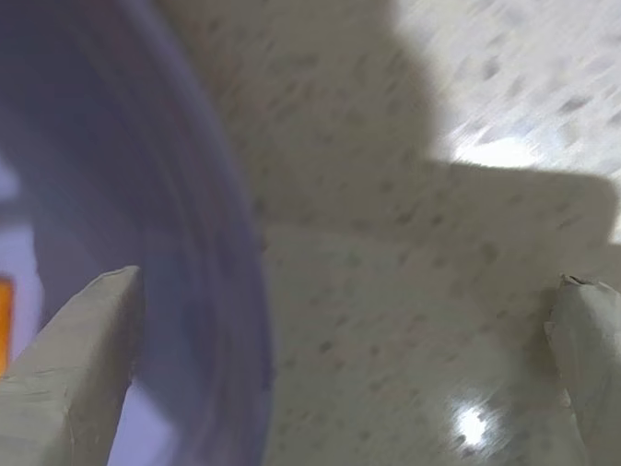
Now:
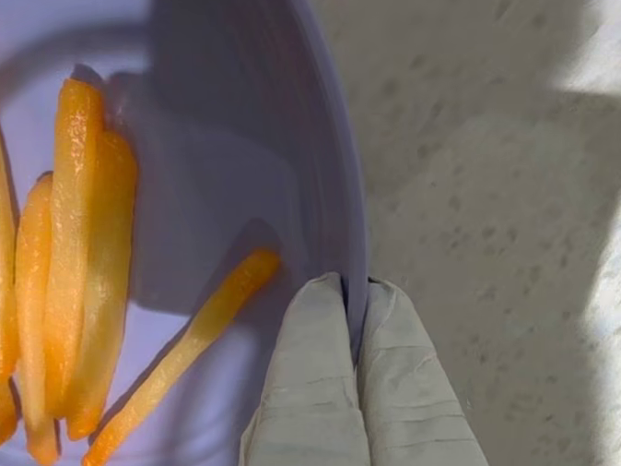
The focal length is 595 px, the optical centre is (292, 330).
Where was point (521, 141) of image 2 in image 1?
[462, 359]
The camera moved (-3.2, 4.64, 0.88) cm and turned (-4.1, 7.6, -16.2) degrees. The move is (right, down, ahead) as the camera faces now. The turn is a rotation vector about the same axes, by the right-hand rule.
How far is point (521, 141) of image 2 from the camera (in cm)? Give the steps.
Match in image 1: (462, 359)
Lens distortion: small
Without the rotation = (462, 359) rotated by (4.1, -7.6, 16.2) degrees = (371, 351)
Shift in y = 351 − 141 = 210 px
Pixels from centre = 351 − 330 = 21 px
Depth = (focal length × move down − pixels from centre × move ahead) / shift = (595 × 4.64 − 21 × 0.88) / 210 = (2760.8 − 18.48) / 210 = 2742.32 / 210 = 13.1 cm
